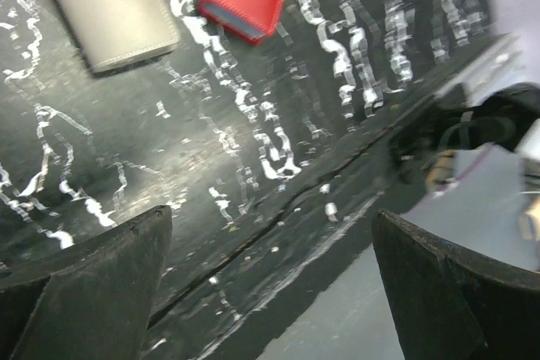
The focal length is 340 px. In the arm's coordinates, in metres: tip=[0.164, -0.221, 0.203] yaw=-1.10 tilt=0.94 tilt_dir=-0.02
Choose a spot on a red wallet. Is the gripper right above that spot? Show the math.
Red wallet: at (241, 5)
Going straight down, the gripper lands at: (159, 180)
Offset right in the image ~ 0.066 m
Offset up in the image ~ 0.155 m
Image right, in the arm's axes = (cos(yaw), sin(yaw)) = (cos(-1.10), sin(-1.10)) = (0.454, -0.891)
Image up, in the arm's axes = (-sin(yaw), cos(yaw)) = (0.891, 0.454)
Move = offset right * image right + offset up * image up = 0.066 * (0.454, -0.891) + 0.155 * (0.891, 0.454) = (0.168, 0.012) m
New position = tip + move = (0.164, -0.221) + (0.168, 0.012) = (0.332, -0.209) m
Distance to move = sqrt(0.168**2 + 0.012**2) = 0.168 m
Lined up (within 0.02 m)? 0.168 >= 0.02, so no
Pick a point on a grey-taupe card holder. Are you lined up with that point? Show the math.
Grey-taupe card holder: at (117, 13)
Going straight down, the gripper lands at: (159, 180)
Offset right in the image ~ -0.037 m
Offset up in the image ~ 0.129 m
Image right, in the arm's axes = (cos(yaw), sin(yaw)) = (cos(-1.10), sin(-1.10)) = (0.454, -0.891)
Image up, in the arm's axes = (-sin(yaw), cos(yaw)) = (0.891, 0.454)
Move = offset right * image right + offset up * image up = -0.037 * (0.454, -0.891) + 0.129 * (0.891, 0.454) = (0.098, 0.092) m
New position = tip + move = (0.164, -0.221) + (0.098, 0.092) = (0.262, -0.129) m
Distance to move = sqrt(0.098**2 + 0.092**2) = 0.134 m
Lined up (within 0.02 m)? 0.134 >= 0.02, so no
